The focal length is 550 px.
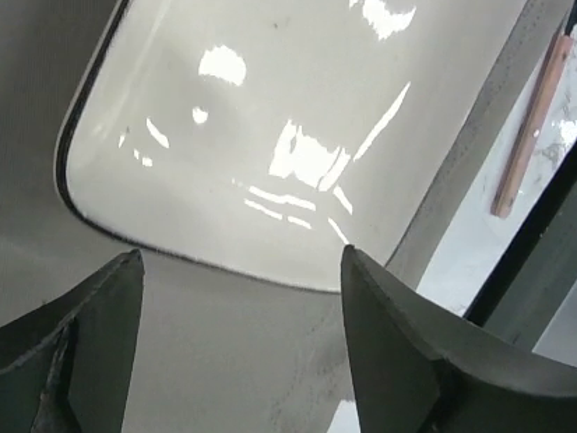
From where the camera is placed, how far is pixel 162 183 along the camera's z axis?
166 mm

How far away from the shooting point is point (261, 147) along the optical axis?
7.52 inches

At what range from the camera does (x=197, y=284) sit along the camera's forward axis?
20.8 centimetres

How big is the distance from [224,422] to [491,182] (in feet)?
0.720

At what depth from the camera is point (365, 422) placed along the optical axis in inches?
4.76

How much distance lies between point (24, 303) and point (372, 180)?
5.87 inches

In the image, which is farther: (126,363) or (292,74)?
(292,74)

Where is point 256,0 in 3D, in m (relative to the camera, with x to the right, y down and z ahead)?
(-0.010, -0.066, 0.164)

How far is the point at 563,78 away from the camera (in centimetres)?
35.9

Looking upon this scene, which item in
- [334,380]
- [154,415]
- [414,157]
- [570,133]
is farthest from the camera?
[570,133]

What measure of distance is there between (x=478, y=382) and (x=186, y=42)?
0.123 m

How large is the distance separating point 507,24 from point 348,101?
11.8cm

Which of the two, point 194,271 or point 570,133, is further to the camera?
point 570,133

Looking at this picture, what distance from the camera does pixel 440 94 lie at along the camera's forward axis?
25.7 cm

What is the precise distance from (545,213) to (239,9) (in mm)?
342

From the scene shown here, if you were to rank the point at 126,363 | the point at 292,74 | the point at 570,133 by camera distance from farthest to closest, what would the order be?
the point at 570,133 → the point at 292,74 → the point at 126,363

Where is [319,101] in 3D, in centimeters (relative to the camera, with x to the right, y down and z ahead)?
(1.1, -4.2, 20.1)

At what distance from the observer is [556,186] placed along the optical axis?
420 mm

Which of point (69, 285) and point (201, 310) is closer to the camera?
point (69, 285)

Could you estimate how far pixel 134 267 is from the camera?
0.136m

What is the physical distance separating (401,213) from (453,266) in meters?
0.106

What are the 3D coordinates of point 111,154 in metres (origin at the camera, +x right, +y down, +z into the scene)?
(-0.050, -0.017, 0.150)

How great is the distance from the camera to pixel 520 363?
7.7 centimetres
